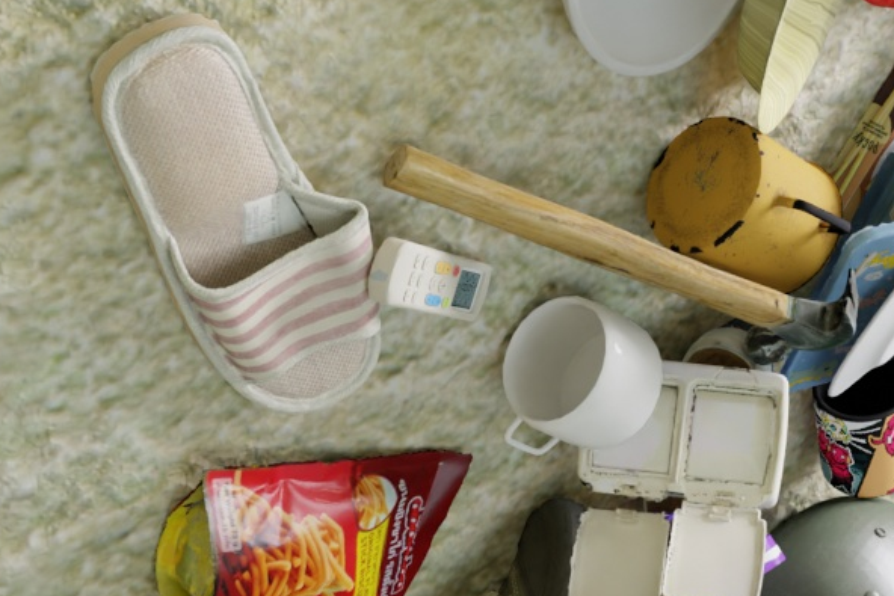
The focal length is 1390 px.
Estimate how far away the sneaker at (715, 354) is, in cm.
108.2
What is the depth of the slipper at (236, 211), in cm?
75.6
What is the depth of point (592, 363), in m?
0.90
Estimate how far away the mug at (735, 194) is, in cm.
91.9
